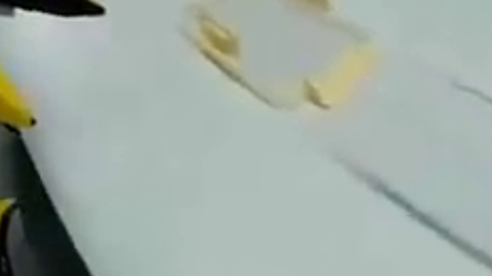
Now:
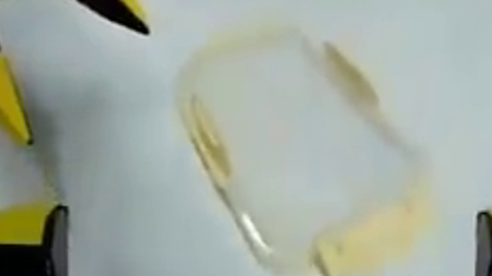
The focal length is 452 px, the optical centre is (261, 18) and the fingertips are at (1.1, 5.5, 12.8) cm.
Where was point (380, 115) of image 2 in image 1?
[335, 17]
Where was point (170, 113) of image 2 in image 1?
[176, 48]
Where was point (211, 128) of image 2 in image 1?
[220, 29]
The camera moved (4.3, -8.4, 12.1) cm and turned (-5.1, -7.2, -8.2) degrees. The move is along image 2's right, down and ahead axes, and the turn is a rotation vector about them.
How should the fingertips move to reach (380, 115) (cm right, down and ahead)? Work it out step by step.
Match in image 1: (335, 17)
Lens distortion: small
With the camera's turn undone = (335, 17) rotated by (5.1, 7.2, 8.2) degrees = (397, -9)
Shift in y = -9 − 115 = -124 px
Pixels from centre = -9 − 18 = -27 px
Depth = (focal length × move down − pixels from centre × move ahead) ÷ shift = (452 × (-8.4) − (-27) × 12.1) ÷ (-124) = (-3796.8 − (-326.7)) ÷ (-124) = -3470.1 ÷ (-124) = 28.0 cm
Right of the camera ≈ 7.7 cm
Down from the camera ≈ 6.3 cm
From the fingertips = (right, down, depth) − fingertips = (7.7, 6.3, 28.0) − (1.1, 5.5, 12.8) = (6.6, 0.8, 15.2) cm
Between the fingers? no
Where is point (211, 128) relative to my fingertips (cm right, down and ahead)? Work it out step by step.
Match in image 1: (220, 29)
Lens distortion: small
With the camera's turn undone = (220, 29) rotated by (5.1, 7.2, 8.2) degrees = (278, -13)
Shift in y = -13 − 128 = -141 px
Pixels from centre = -13 − 18 = -31 px
Depth = (focal length × move down − pixels from centre × move ahead) ÷ shift = (452 × (-8.4) − (-31) × 12.1) ÷ (-141) = (-3796.8 − (-375.1)) ÷ (-141) = -3421.7 ÷ (-141) = 24.3 cm
Right of the camera ≈ -2.8 cm
Down from the camera ≈ 6.1 cm
From the fingertips = (right, down, depth) − fingertips = (-2.8, 6.1, 24.3) − (1.1, 5.5, 12.8) = (-3.9, 0.6, 11.5) cm
Between the fingers? no
